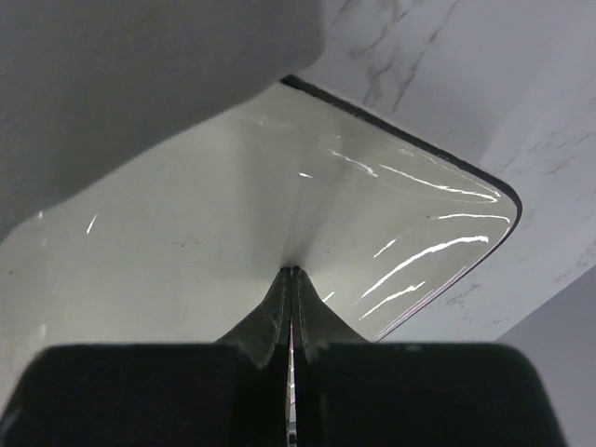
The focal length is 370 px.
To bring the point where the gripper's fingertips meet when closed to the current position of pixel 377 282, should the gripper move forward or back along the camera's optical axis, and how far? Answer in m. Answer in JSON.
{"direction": "forward", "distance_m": 0.032}

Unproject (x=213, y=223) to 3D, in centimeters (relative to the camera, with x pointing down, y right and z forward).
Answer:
(0.0, -2.9, 13.0)

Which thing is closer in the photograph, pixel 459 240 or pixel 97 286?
pixel 97 286

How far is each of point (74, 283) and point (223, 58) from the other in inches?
4.14

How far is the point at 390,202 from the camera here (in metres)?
0.137

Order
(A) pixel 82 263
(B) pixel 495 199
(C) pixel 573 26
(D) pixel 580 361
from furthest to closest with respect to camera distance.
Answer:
(D) pixel 580 361 > (B) pixel 495 199 > (A) pixel 82 263 > (C) pixel 573 26

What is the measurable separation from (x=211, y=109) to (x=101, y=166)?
37 millimetres

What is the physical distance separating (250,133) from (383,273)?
0.102 metres

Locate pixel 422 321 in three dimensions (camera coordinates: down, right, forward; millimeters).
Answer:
(66, 85, 244)

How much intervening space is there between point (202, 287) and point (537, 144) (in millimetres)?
145

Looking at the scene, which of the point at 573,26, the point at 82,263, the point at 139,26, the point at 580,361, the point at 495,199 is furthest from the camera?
the point at 580,361

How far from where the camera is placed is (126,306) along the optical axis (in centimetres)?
15.6

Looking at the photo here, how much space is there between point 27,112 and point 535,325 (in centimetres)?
40.5

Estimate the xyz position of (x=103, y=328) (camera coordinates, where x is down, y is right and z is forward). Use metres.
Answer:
(0.047, -0.087, 0.164)

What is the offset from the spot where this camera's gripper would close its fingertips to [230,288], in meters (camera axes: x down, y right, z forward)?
(0.008, -0.027, 0.013)

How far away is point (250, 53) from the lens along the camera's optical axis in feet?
0.292

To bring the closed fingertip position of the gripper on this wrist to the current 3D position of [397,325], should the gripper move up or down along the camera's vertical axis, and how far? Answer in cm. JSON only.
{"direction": "down", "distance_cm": 4.3}

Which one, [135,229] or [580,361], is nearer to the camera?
[135,229]

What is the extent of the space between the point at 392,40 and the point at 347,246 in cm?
8.4

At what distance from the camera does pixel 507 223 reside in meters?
0.167

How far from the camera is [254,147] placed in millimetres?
110

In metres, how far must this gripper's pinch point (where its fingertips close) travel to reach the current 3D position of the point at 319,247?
0.016

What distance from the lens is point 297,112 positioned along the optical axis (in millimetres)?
104

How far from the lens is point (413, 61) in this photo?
9.9 centimetres

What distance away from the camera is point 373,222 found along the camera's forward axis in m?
0.146

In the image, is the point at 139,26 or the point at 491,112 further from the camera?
the point at 491,112

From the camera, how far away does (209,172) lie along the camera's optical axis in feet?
0.373
